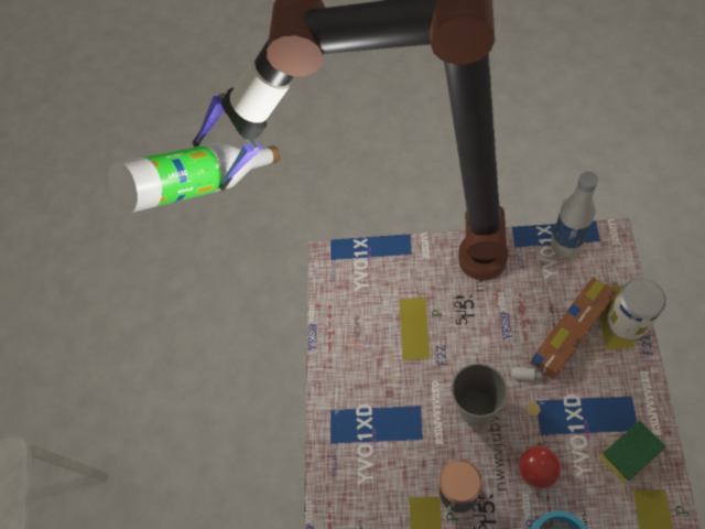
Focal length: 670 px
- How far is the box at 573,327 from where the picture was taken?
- It's about 1.203m away.
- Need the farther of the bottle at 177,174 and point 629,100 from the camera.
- It's point 629,100.
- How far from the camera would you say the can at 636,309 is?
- It's 1.131m away.
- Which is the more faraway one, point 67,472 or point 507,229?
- point 67,472
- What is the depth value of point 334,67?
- It's roughly 2.616m from the lens.
